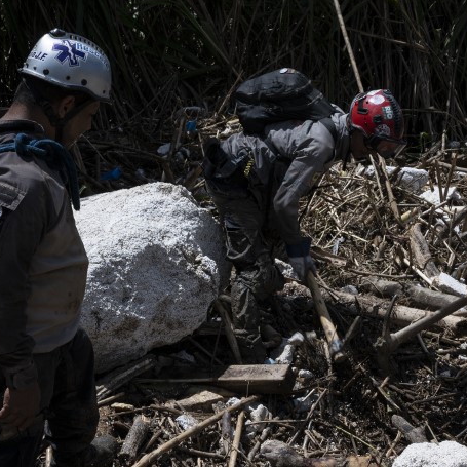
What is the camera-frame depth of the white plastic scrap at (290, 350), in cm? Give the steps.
Edge pixels: (298, 331), (281, 364)
Real size across the view ≈ 20.3 cm
Size in the image = sqrt((298 - 281)^2 + (364 - 331)^2) = 37 px
Focal length ≈ 900 px
Distance = focal length * real size / size in the image = 900 * 20.3 / 37 = 493.8 cm
